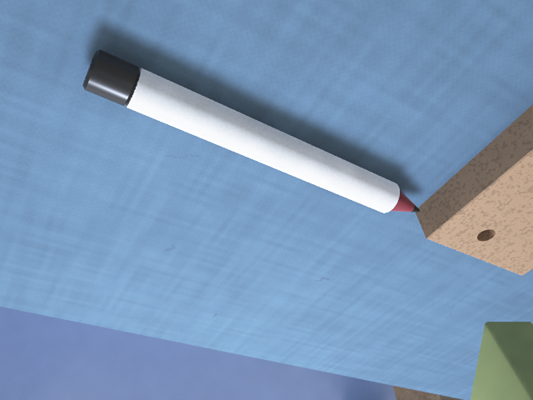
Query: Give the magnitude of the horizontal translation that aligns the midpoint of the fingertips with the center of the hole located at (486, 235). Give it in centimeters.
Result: about 13 cm
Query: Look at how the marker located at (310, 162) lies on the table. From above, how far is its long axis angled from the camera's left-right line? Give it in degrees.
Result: about 32 degrees
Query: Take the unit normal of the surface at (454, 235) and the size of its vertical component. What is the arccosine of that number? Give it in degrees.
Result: about 0 degrees
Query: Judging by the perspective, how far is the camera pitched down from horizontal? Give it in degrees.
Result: about 45 degrees
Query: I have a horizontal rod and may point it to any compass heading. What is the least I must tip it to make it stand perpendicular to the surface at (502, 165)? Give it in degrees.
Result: about 0 degrees
